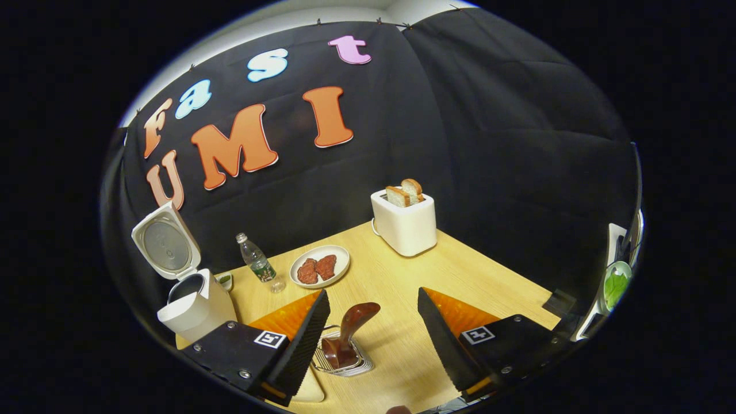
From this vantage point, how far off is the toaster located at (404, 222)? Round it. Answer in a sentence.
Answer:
The toaster located at (404, 222) has a depth from the camera of 0.43 m.
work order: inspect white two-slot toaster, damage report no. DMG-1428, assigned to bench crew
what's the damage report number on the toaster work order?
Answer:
the damage report number is DMG-1428.
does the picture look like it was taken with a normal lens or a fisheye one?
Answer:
it looks like a fisheye lens, with a curved view and black around the edges.
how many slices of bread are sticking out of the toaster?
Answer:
two slices
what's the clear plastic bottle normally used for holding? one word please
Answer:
drinks
